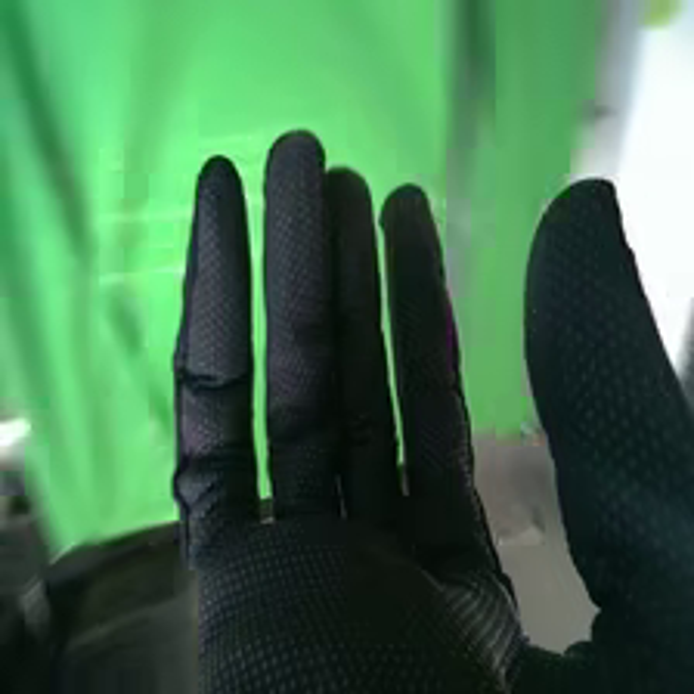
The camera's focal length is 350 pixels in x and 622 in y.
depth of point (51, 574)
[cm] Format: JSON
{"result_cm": 216}
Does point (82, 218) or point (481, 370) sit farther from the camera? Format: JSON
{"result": "point (481, 370)"}
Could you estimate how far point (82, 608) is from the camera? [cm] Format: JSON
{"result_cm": 201}
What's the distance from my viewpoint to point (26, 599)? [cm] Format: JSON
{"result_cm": 207}
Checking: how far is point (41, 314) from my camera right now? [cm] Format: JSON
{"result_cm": 93}
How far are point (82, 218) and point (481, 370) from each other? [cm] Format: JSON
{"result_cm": 134}
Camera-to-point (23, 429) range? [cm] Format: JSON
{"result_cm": 98}
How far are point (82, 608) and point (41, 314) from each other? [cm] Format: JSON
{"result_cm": 158}
